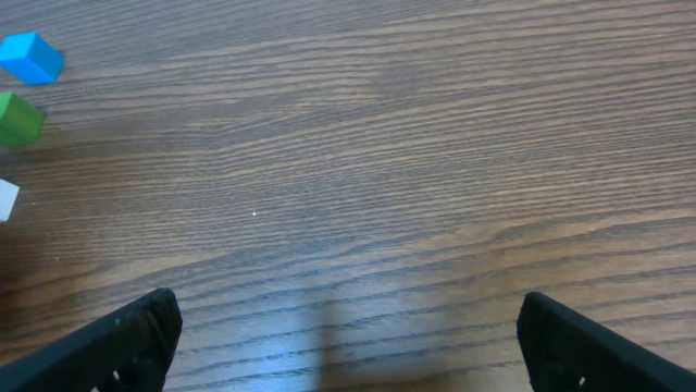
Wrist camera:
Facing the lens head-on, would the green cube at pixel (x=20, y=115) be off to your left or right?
right
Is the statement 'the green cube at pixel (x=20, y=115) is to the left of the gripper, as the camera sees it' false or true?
true
